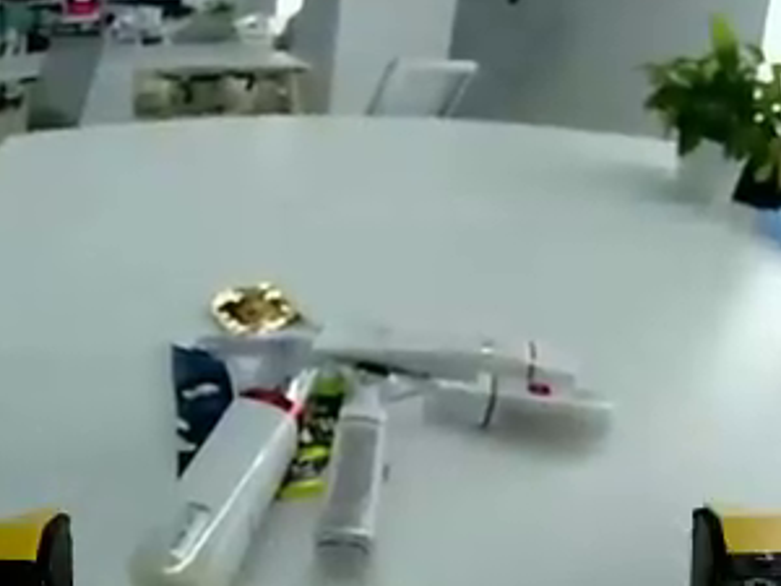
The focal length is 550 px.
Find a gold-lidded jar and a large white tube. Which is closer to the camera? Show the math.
Gold-lidded jar: pixel (246, 313), depth ≈ 43.2 cm
Large white tube: pixel (219, 506), depth ≈ 22.4 cm
Compare the depths: 22.4 < 43.2
Closer to the camera: large white tube
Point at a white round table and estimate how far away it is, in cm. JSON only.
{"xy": [516, 269], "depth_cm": 56.7}
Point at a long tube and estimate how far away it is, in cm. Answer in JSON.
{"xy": [475, 381], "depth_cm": 35.1}
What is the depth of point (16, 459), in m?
0.267
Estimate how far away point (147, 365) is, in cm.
36.5
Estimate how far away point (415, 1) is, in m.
2.709
